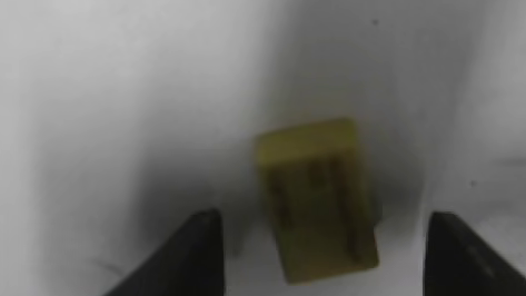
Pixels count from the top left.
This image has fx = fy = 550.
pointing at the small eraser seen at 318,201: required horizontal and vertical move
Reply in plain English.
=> Move 0.1 cm to the left and 1.7 cm up.
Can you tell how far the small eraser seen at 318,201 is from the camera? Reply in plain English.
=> Around 11.3 cm.
